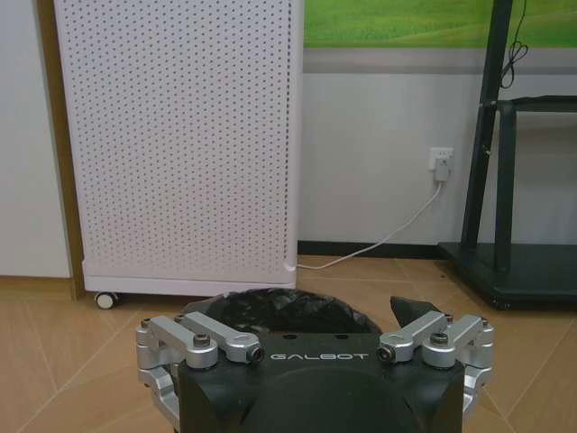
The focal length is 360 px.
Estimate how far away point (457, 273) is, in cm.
126.7
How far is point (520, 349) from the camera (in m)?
0.816
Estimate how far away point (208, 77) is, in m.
0.798
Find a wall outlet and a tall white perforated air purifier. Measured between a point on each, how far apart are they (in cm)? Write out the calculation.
Wall outlet: at (437, 152), depth ≈ 131.0 cm
Tall white perforated air purifier: at (183, 87), depth ≈ 80.6 cm
Offset in the image plane ≈ 79.0 cm
Depth offset = 131.0 − 80.6 = 50.4 cm
Distance = √(offset in the image plane² + depth offset²) = √(79.0² + 50.4²) = 93.7 cm
